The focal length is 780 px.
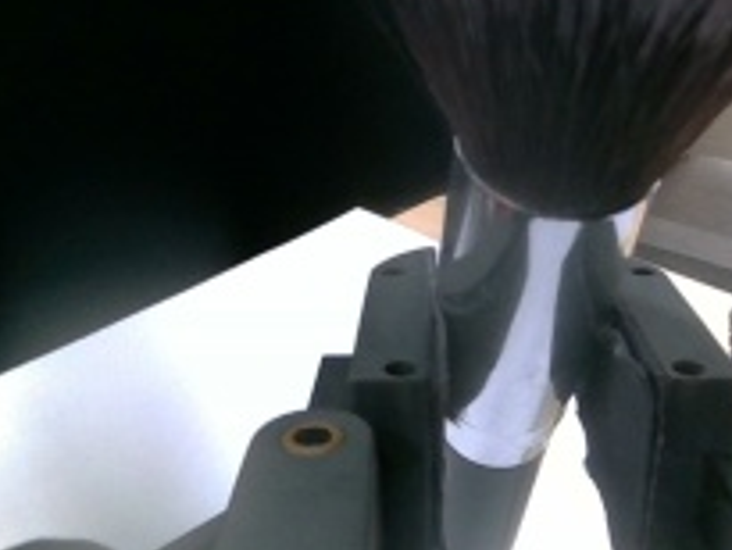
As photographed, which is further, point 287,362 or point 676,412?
point 287,362

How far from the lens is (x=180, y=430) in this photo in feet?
1.551

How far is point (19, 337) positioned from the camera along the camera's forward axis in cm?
119.6

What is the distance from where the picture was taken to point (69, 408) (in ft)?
1.701

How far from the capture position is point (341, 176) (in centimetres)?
133.8

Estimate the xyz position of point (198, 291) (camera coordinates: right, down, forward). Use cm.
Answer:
(-12.8, 1.2, 62.0)

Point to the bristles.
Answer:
[605, 1]

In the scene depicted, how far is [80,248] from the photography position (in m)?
1.187

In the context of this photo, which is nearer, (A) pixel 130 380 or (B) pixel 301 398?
(B) pixel 301 398

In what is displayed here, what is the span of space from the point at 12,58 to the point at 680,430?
1.168m

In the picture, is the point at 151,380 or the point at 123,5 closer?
the point at 151,380

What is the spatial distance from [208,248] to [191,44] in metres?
0.314

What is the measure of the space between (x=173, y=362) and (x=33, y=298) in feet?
2.412

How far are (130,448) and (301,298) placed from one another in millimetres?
165

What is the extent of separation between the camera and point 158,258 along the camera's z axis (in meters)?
1.241

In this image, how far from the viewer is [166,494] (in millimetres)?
427

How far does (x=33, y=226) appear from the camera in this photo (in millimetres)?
1153

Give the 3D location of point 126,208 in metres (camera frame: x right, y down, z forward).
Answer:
(-0.353, -0.099, 1.199)
